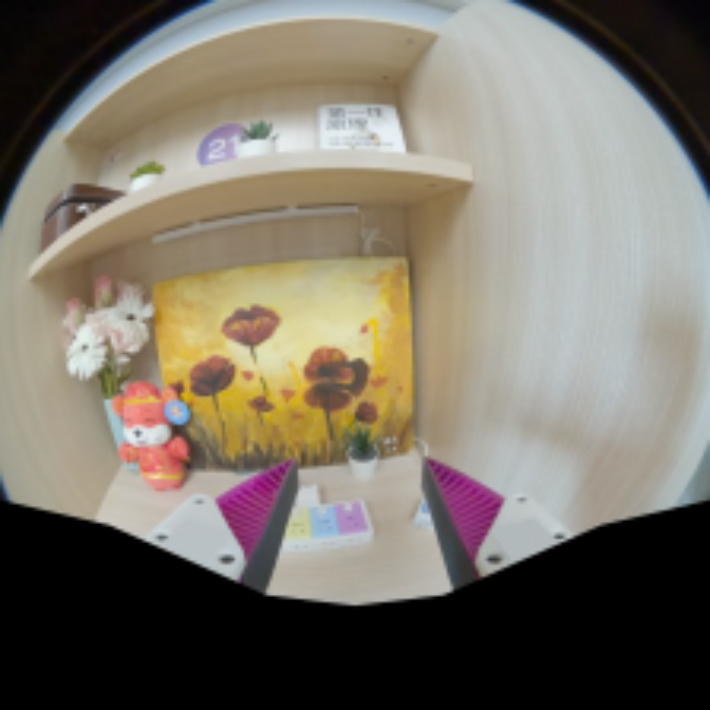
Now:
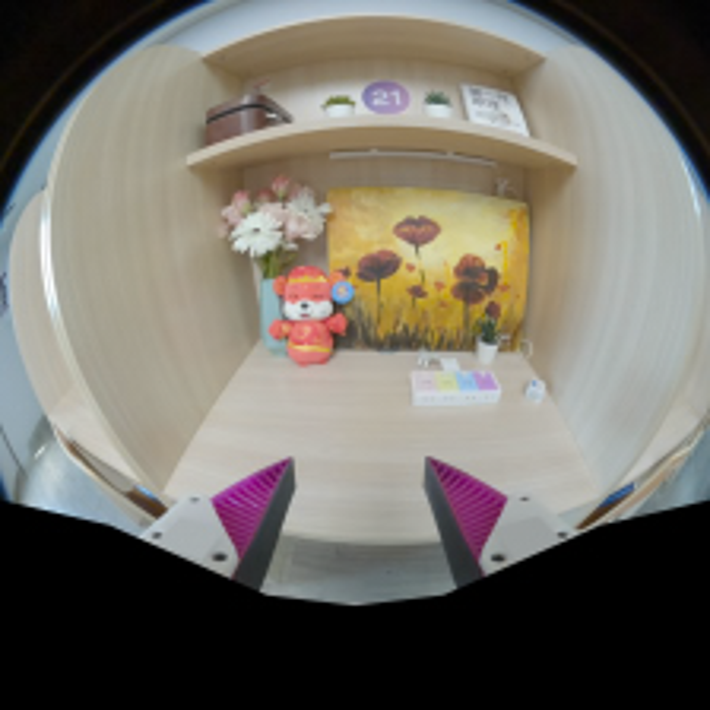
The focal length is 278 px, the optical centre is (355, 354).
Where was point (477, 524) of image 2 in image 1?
on the gripper
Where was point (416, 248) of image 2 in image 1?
[252, 350]
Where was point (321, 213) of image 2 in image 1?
[143, 319]
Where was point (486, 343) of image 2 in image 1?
[358, 460]
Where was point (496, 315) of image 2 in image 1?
[371, 418]
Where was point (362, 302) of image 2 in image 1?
[203, 421]
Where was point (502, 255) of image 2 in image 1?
[371, 339]
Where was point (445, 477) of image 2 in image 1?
on the gripper
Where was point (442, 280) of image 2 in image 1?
[290, 387]
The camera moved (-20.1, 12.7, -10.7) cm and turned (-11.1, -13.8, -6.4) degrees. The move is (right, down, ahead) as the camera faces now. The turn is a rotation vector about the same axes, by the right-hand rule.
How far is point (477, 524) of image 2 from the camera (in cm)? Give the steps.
Same point in image 1: it moves with the camera, so can't triangulate
Estimated depth ≈ 8.3 cm
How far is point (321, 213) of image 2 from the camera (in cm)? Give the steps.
Same point in image 1: (143, 319)
Lens distortion: too large to triangulate
Estimated depth ≈ 57.5 cm
